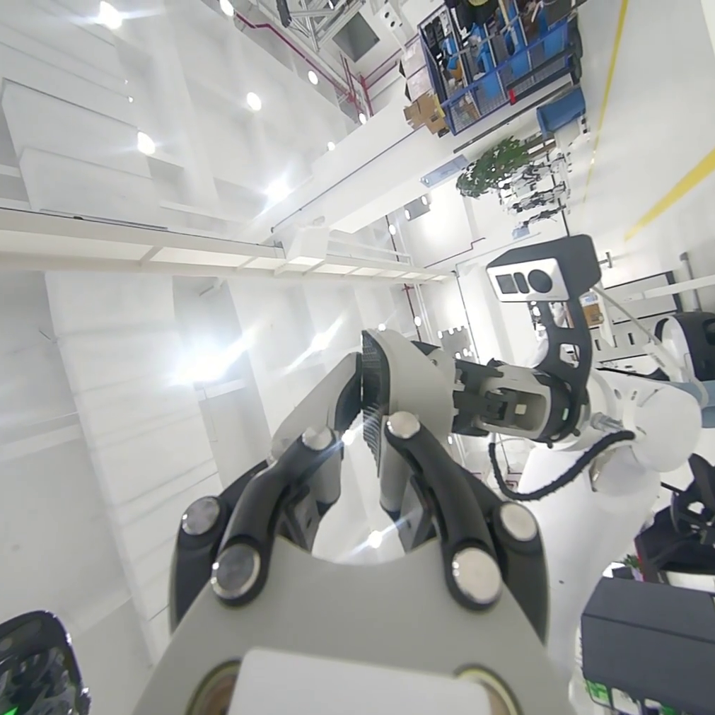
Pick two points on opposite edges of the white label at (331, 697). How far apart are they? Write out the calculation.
True size ~ 3.7 cm
Opposite edges: (233, 697), (487, 697)
Apparent size = 487 - 233 = 254 px
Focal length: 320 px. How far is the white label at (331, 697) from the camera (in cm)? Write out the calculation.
Depth = focal length * true size / apparent size = 320 * 3.7 / 254 = 4.7 cm
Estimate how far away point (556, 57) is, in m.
3.906
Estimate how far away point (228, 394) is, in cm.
467.5
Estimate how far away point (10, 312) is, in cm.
309.5
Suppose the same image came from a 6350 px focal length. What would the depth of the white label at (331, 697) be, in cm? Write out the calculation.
Depth = focal length * true size / apparent size = 6350 * 3.7 / 254 = 92.5 cm
